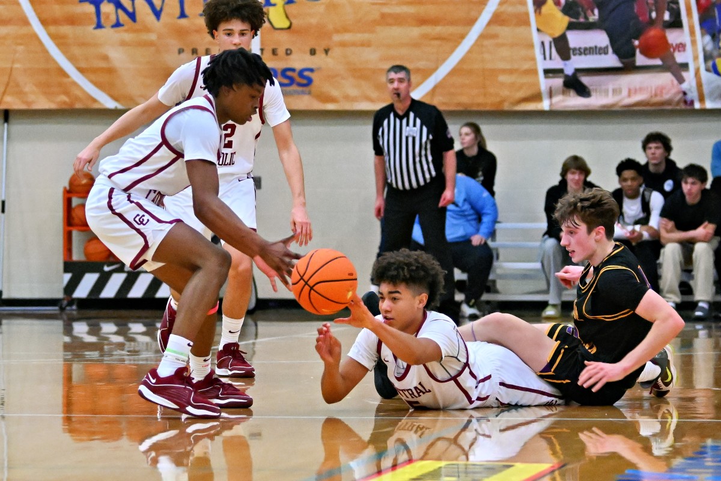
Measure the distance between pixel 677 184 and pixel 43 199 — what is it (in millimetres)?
7527

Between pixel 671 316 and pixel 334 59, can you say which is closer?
pixel 671 316

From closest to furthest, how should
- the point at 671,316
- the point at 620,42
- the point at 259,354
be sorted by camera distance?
the point at 671,316, the point at 259,354, the point at 620,42

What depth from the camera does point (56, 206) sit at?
20951mm

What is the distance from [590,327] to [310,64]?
12342 mm

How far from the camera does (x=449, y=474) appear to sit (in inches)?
193

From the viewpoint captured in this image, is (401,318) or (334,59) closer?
(401,318)

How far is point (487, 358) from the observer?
24.3 feet

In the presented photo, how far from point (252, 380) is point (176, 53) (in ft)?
35.5

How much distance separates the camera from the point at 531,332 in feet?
24.7

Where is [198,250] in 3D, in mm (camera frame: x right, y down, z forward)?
(-639, 39, 7015)

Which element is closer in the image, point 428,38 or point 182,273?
point 182,273

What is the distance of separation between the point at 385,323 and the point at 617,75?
487 inches

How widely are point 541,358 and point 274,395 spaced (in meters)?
1.35

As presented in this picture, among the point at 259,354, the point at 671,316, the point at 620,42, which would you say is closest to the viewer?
the point at 671,316

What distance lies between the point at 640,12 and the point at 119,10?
5680mm

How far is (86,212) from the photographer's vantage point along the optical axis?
7.53 metres

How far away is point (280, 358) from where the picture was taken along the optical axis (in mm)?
11103

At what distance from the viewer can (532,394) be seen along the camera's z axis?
7.40 metres

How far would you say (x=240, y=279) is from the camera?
9.56 metres

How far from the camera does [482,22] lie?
1891 cm

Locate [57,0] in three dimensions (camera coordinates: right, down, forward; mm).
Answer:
(-3368, -2667, 19756)

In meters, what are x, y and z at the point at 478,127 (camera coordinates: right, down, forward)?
(1.25, -1.19, 18.76)
